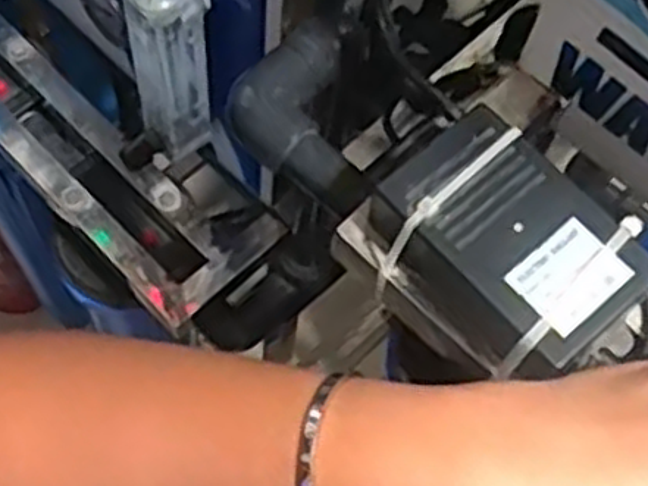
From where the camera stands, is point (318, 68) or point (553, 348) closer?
point (553, 348)

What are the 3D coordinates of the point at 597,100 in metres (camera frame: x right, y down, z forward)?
(0.118, -0.062, 0.418)

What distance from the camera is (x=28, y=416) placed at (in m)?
0.337

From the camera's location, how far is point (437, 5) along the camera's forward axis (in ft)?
4.062

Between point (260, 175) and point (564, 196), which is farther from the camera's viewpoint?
point (260, 175)

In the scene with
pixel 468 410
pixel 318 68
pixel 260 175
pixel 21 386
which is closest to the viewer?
pixel 468 410

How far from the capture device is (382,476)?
29.7 centimetres

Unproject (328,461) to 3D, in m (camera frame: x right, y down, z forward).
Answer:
(0.001, 0.068, 0.302)

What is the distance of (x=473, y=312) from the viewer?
0.373 m

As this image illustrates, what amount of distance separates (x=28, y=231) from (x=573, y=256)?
0.759 meters

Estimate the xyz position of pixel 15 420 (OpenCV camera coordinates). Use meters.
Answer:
(-0.110, 0.063, 0.335)

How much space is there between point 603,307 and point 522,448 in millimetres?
85

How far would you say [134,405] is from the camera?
0.334 metres

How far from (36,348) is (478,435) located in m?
0.167

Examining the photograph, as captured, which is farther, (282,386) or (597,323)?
(597,323)

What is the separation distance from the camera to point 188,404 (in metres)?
0.328

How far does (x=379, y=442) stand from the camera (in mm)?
301

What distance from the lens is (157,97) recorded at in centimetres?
63.7

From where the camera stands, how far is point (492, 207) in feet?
1.218

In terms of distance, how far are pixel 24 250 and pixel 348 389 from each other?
0.803 m

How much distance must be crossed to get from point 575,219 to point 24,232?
76.3cm

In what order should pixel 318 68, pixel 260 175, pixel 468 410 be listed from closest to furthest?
pixel 468 410 → pixel 318 68 → pixel 260 175

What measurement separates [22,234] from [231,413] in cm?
75.3
